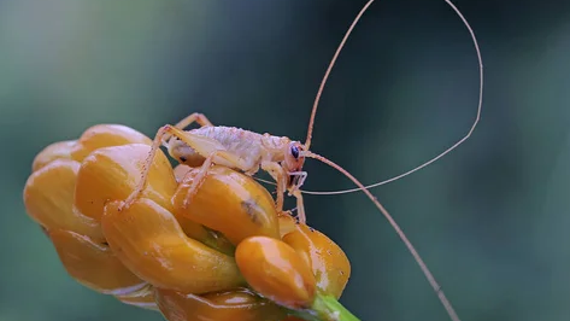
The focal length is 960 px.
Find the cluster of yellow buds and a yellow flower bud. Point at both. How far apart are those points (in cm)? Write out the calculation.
Cluster of yellow buds: pixel (186, 243), depth ≈ 6.8 cm
Yellow flower bud: pixel (165, 250), depth ≈ 6.8 cm
Offset across the image ≈ 0.1 cm
Depth offset = 6.8 - 6.8 = 0.0 cm
Total distance = √(offset across the image² + depth offset²) = √(0.1² + 0.0²) = 0.1 cm
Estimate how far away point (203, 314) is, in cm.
6.9
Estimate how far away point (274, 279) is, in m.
0.066
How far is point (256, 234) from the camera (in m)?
0.069
